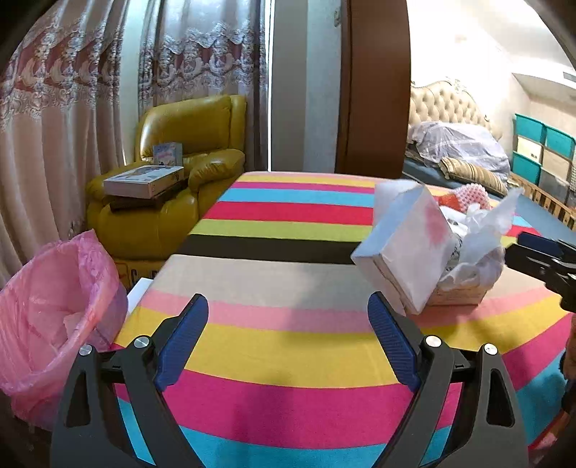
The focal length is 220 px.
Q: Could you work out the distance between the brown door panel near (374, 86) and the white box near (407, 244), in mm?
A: 719
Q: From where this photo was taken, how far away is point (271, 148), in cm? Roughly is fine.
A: 147
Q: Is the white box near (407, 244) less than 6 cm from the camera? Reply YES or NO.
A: NO
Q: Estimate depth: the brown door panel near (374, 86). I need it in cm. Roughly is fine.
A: 59
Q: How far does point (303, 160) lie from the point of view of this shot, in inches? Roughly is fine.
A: 60
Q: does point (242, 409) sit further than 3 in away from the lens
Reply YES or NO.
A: YES
